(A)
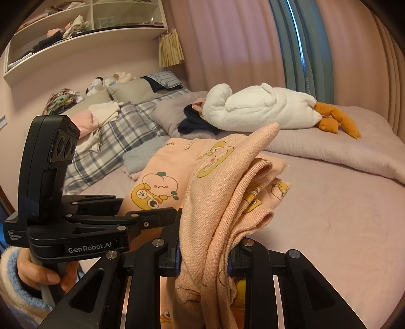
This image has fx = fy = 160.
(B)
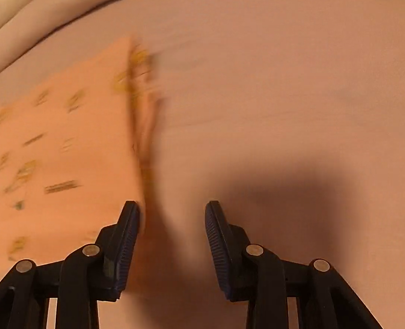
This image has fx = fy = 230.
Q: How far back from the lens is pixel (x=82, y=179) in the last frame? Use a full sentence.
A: The depth of pixel (x=82, y=179) in the last frame is 15.0 centimeters.
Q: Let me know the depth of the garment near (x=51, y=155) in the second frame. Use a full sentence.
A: The picture puts the garment near (x=51, y=155) in the second frame at a depth of 16.5 centimeters.
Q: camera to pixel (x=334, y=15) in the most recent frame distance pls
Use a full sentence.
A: The distance from the camera to pixel (x=334, y=15) in the most recent frame is 18.4 centimeters.
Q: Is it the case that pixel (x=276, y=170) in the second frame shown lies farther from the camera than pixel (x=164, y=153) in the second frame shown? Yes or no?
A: No
